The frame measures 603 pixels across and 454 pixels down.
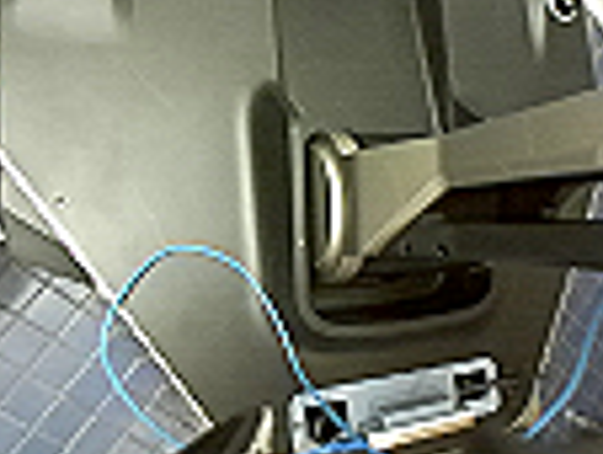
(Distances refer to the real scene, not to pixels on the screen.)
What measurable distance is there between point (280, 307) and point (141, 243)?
0.122 m

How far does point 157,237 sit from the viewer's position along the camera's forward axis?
383mm

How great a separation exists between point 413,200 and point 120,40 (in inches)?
10.96

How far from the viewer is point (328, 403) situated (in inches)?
16.03

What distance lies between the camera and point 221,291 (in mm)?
391

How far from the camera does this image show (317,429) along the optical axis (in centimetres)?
39.9

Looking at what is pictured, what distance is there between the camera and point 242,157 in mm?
411

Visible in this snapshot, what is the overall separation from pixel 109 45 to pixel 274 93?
0.136 metres

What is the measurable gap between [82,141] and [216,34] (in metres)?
0.147

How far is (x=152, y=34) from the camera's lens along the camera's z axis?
1.334ft

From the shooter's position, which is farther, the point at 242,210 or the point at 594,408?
the point at 594,408

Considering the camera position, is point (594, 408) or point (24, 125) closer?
point (24, 125)

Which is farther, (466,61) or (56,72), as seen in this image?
(466,61)

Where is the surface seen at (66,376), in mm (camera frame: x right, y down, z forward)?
(-313, 201, 647)

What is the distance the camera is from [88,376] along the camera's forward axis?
65.5cm

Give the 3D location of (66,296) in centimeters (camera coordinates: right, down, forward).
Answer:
(-31.2, 9.3, 64.8)

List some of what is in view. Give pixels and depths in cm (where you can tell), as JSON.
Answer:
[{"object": "pale socket panel", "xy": [397, 397], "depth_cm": 42.8}, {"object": "thin blue cable", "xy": [109, 317]}]

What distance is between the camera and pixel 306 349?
406mm
